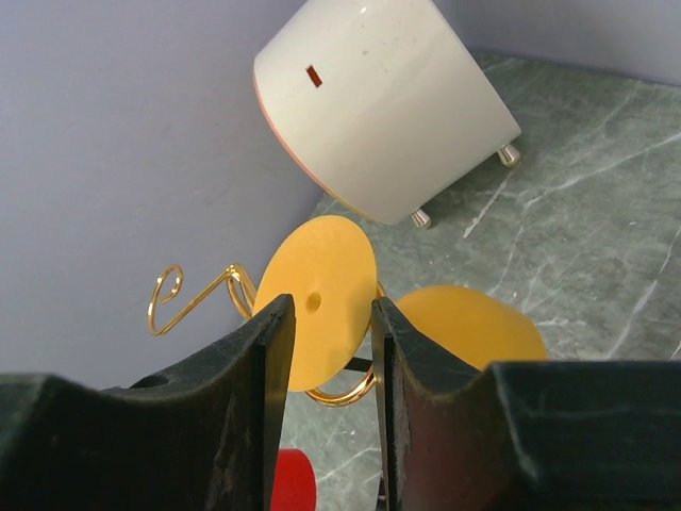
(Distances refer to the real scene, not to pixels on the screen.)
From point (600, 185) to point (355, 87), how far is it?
255mm

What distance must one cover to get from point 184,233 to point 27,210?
19.6 centimetres

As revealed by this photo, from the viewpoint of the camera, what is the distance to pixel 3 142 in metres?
0.479

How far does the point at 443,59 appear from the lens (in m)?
0.323

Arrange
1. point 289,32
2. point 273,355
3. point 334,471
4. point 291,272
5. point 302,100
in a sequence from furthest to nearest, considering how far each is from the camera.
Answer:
point 334,471, point 289,32, point 302,100, point 291,272, point 273,355

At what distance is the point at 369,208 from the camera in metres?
0.423

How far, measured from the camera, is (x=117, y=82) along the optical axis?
50.8cm

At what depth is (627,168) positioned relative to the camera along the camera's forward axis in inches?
15.40

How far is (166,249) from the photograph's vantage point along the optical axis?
0.639 m

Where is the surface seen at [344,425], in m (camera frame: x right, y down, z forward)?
(-0.005, 0.215, 0.519)

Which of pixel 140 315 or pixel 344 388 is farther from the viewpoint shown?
pixel 140 315

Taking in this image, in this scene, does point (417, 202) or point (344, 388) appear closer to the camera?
point (417, 202)

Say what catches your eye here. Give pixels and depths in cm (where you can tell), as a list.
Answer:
- red glass (287,480)
- rack (197,301): 27.6 cm
- drum (383,106): 34.7 cm
- yellow glass (320,266)

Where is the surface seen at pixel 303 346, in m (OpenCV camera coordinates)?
(-0.019, 0.039, 0.174)

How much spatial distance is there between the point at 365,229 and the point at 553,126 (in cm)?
27.1

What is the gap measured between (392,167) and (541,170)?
0.588ft

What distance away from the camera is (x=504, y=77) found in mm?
521

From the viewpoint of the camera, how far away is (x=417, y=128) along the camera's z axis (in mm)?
360
